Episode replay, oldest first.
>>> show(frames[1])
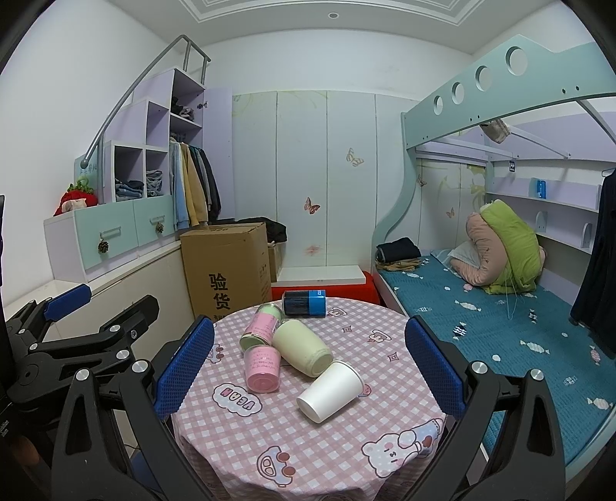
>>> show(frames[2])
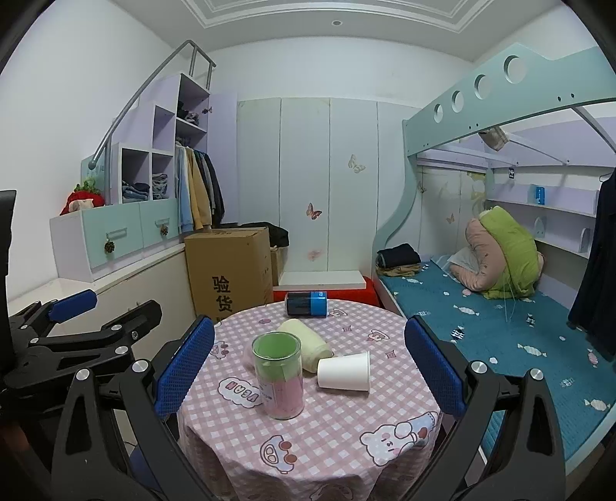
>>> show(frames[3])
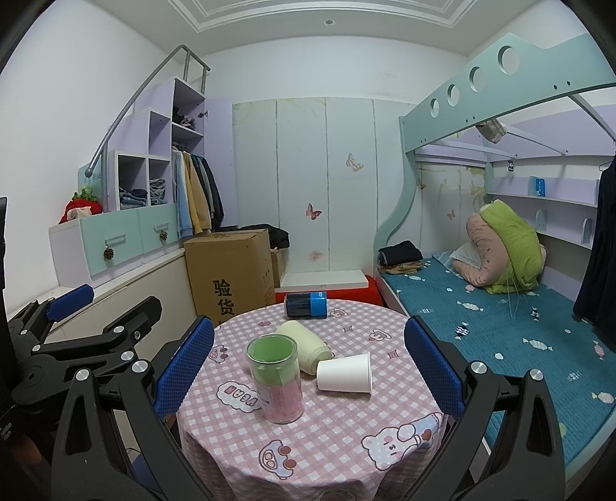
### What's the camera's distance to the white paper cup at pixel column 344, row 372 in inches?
About 13.0 inches.

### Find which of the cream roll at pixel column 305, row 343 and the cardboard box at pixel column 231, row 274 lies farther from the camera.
Probably the cardboard box.

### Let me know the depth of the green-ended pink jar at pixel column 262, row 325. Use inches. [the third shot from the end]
That's 17.9 inches.

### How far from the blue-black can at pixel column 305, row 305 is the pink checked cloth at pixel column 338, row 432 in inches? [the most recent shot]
Estimated: 14.1 inches.

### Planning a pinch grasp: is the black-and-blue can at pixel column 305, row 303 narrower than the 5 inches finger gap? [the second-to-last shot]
yes

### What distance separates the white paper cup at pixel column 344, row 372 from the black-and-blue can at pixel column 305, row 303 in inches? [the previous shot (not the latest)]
I get 11.2 inches.

